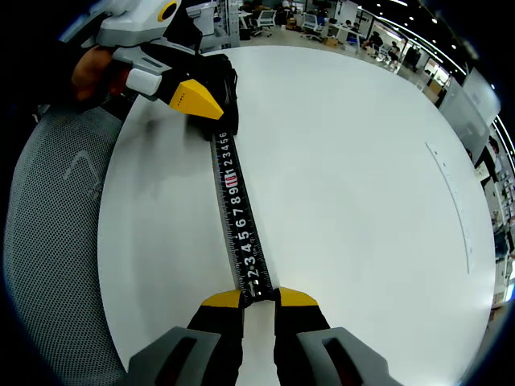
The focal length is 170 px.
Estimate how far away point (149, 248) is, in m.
0.136
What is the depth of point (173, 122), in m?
0.199
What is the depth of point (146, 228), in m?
0.143
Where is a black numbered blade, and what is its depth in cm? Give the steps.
Position in the image: (244, 245)
Endpoints: (222, 221), (251, 213)
Size in the image = √((251 - 222)² + (221 - 213)²) = 30 px
Physical size ≈ 2.2 cm
Distance = focal length × physical size / size in the image = 170 × 2.2 / 30 = 12.5 cm
